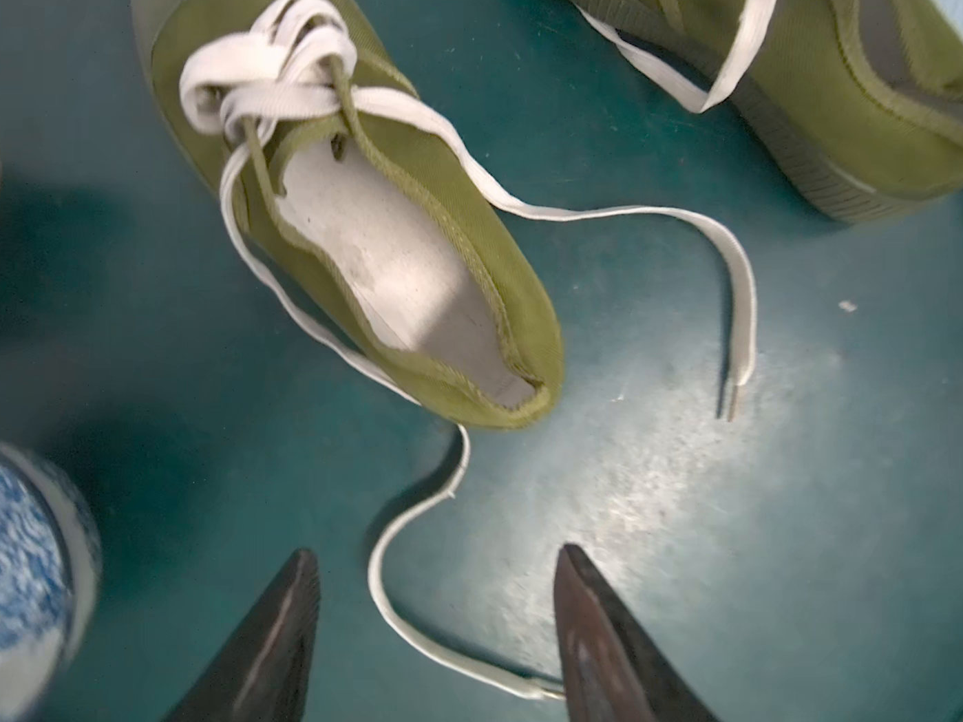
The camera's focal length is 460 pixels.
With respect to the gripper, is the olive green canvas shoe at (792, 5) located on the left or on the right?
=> right
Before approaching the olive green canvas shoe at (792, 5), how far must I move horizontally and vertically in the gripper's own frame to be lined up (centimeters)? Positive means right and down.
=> [13.0, -10.7]
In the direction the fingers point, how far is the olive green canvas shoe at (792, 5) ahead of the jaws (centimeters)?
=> 13.6
